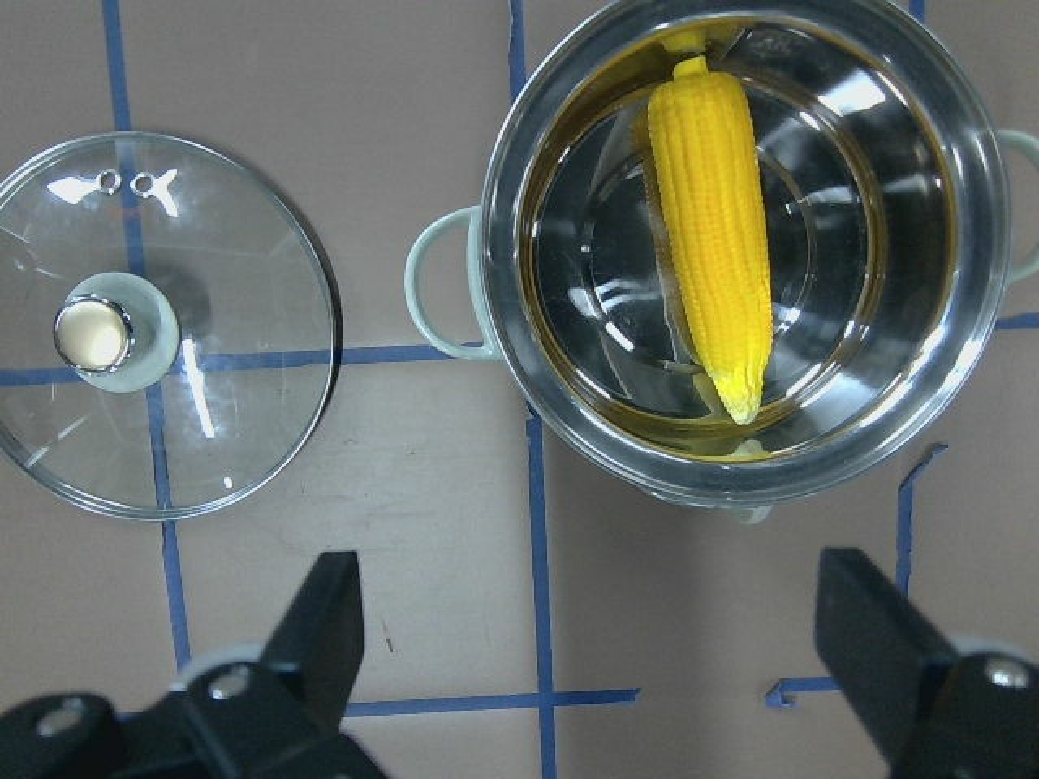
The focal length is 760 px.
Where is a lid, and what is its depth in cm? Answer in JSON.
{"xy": [171, 312], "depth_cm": 43.8}
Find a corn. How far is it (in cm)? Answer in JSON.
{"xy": [702, 130], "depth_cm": 36.9}
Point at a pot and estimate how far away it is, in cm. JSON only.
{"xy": [879, 142], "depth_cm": 37.4}
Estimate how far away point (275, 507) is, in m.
0.486
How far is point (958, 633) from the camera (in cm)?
50.3
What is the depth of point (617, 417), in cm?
36.7
